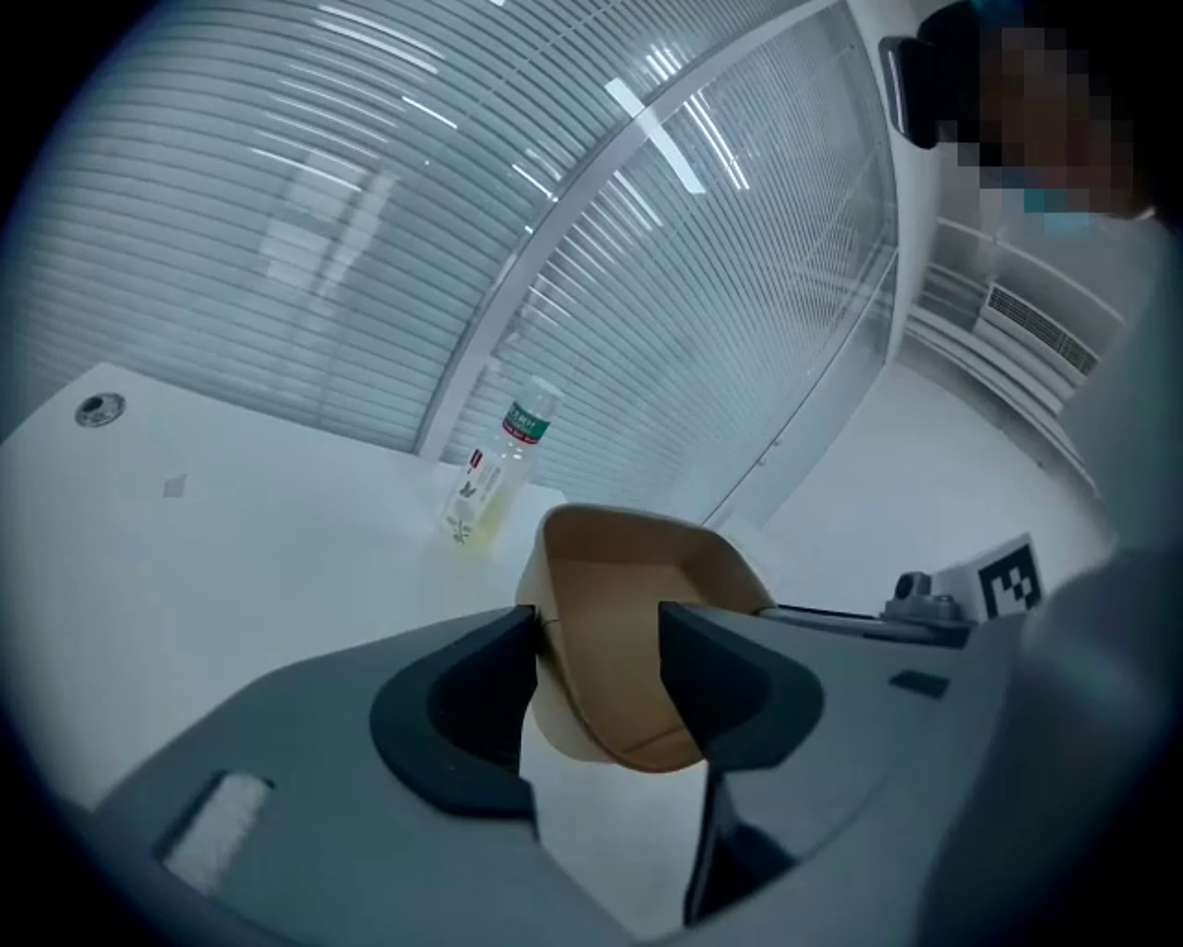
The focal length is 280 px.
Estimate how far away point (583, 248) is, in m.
0.335
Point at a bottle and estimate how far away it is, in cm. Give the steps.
Location: (500, 468)
Endpoints: (478, 450), (527, 476)
Span in the image = sqrt((527 - 478)^2 + (476 - 450)^2) = 55 px
Actual span ≈ 5.3 cm
Distance = focal length * actual span / span in the image = 280 * 5.3 / 55 = 27.0 cm
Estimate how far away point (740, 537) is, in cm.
122.0
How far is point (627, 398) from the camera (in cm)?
54.7
